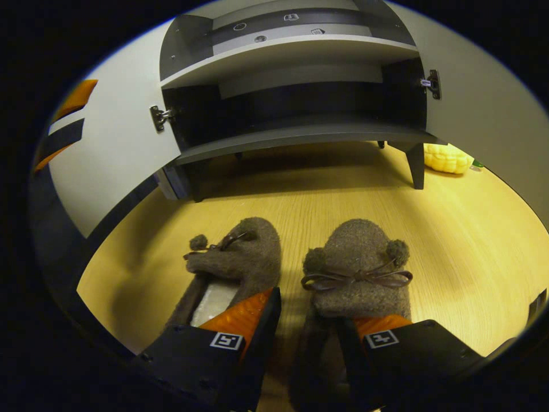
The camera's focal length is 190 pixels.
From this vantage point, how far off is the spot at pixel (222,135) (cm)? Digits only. 40.5
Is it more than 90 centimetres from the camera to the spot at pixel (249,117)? No.
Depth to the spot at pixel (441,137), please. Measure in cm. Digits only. 16.9
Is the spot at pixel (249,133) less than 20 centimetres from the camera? No.
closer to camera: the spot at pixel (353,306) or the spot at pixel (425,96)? spot at pixel (353,306)
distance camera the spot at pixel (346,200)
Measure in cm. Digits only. 30.3
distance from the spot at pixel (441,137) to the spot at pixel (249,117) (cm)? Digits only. 50.2
